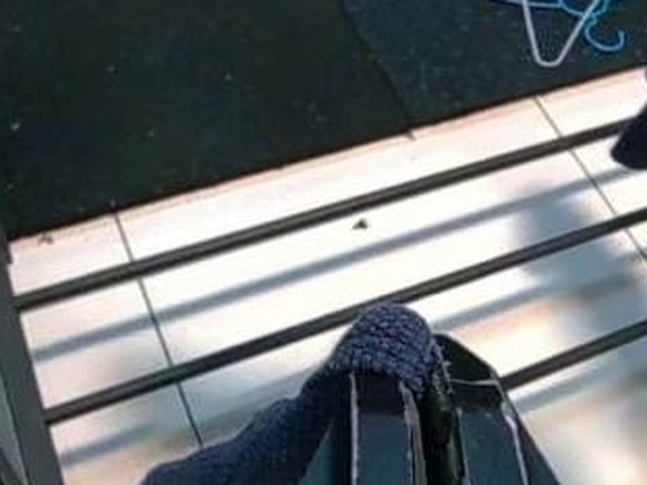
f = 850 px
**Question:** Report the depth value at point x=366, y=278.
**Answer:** It's about 899 mm away.

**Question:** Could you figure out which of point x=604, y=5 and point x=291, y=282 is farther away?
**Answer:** point x=604, y=5

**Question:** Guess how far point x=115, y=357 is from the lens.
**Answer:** Looks like 821 mm.

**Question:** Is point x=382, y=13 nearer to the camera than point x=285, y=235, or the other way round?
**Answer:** Point x=285, y=235 is closer.

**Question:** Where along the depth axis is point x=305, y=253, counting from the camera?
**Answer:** 907 mm.

